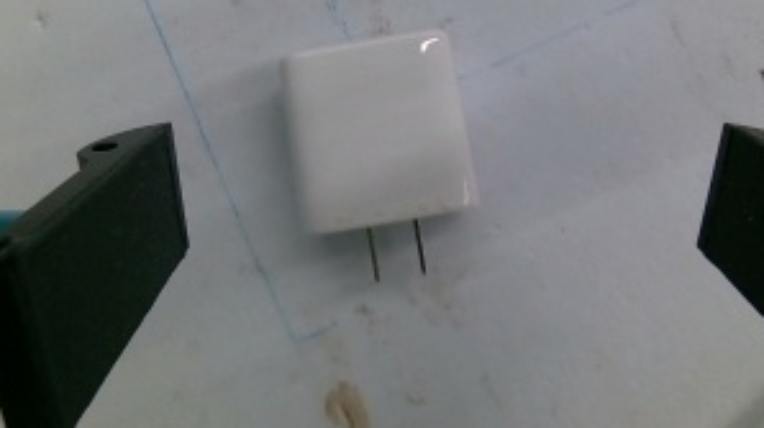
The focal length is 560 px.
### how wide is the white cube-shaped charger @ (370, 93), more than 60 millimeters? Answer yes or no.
No.

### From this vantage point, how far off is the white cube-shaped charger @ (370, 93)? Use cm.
14.8 centimeters.

